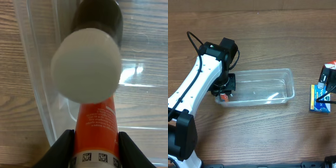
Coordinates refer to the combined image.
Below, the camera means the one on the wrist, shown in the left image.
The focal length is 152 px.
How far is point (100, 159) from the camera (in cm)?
7.2
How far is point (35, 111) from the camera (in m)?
0.230
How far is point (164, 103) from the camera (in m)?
0.205
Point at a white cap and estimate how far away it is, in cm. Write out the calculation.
Position in the image: (86, 66)
Edge pixels: (86, 29), (86, 103)
Apparent size = 103 - 29 = 74 px
Actual size ~ 2.9 cm
Distance from the camera = focal length * actual size / apparent size = 152 * 2.9 / 74 = 6.0 cm
